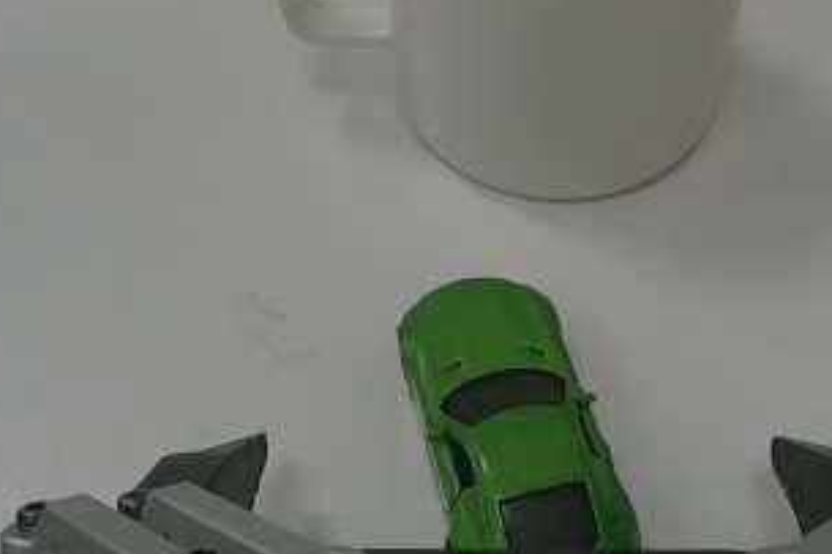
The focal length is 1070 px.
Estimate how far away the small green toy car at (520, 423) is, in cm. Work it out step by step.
True size ≈ 3.7 cm
Edges: (425, 448), (592, 405)
Apparent size = √((592 - 425)² + (448 - 405)²) = 172 px
Distance from the camera = focal length · true size / apparent size = 1070 · 3.7 / 172 = 23.0 cm
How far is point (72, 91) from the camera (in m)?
0.308
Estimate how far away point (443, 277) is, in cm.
27.3
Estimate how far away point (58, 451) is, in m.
0.240
